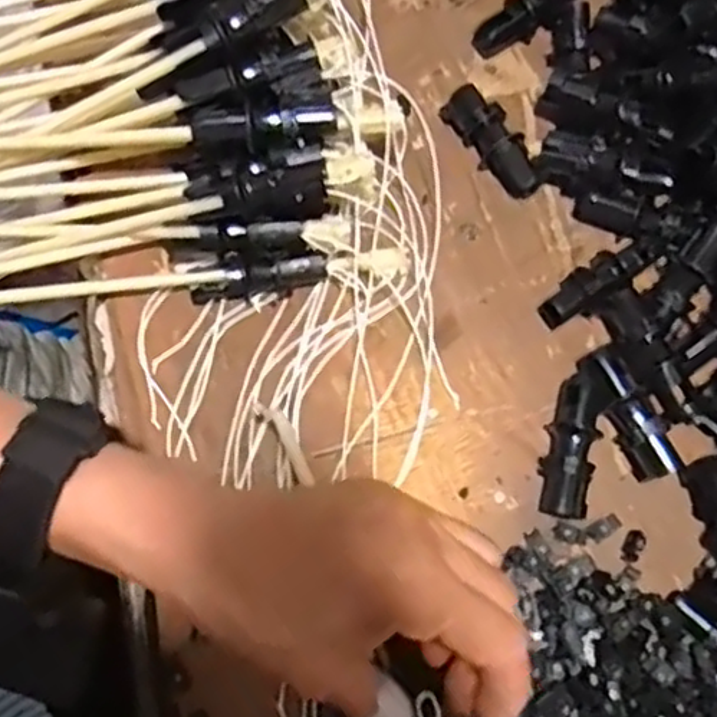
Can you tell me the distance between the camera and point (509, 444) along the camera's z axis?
1.384ft

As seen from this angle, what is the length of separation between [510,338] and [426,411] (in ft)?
0.189

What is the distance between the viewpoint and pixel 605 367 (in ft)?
1.344

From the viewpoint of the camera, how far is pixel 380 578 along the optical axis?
0.274 metres

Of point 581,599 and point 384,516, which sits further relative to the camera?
point 581,599

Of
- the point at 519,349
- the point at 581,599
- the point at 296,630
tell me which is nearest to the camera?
the point at 296,630

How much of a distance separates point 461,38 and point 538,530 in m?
0.272

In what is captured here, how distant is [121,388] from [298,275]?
0.100 meters

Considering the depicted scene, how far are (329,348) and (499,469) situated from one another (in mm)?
101

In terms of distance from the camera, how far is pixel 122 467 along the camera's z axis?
28.4 centimetres

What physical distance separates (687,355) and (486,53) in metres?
0.197

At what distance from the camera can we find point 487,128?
1.456ft

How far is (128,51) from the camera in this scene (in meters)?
0.443

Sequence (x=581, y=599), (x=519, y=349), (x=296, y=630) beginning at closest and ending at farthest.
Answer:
(x=296, y=630)
(x=581, y=599)
(x=519, y=349)

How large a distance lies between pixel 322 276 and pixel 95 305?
111mm

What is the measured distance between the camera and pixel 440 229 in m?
0.450

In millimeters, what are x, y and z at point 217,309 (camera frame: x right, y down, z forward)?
(-69, -24, 426)

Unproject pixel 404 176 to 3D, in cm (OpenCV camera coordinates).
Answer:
(2.4, -9.5, 45.6)

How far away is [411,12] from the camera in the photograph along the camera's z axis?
1.592ft

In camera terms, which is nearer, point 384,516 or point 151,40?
point 384,516

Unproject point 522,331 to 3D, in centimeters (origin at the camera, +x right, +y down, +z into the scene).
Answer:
(8.2, -1.4, 43.8)

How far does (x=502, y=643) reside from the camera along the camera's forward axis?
0.280 m
